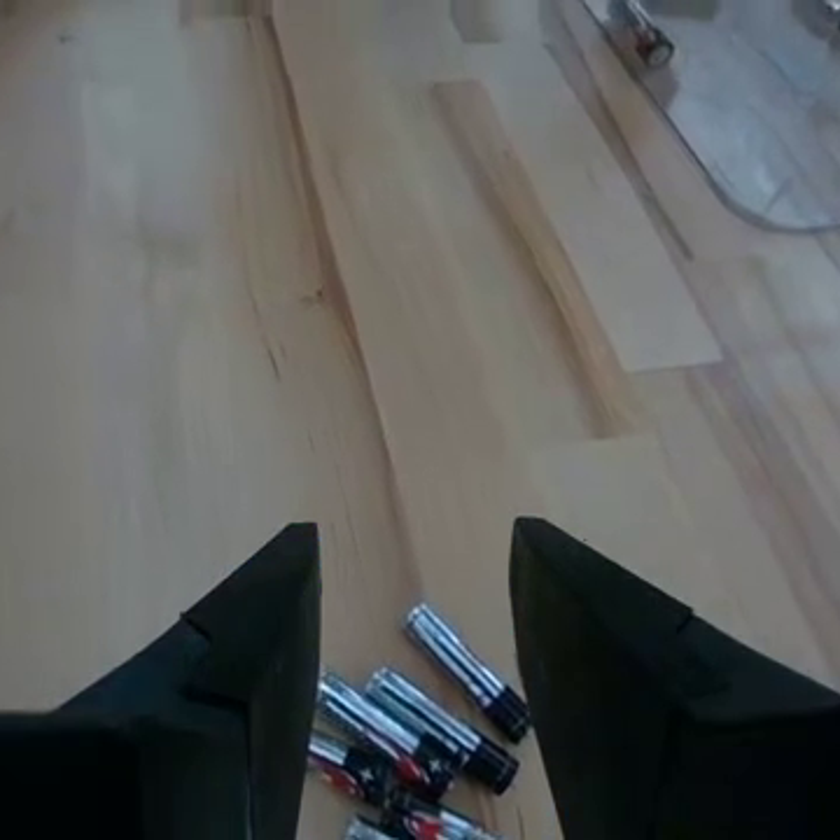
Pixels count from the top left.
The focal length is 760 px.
To center the silver-black battery at <491, 691> on the tool axis, the gripper moves thirty-two millimetres right and eighty-two millimetres down.
The axial distance from the jaws to the silver-black battery at <491, 691> is sixty-seven millimetres.
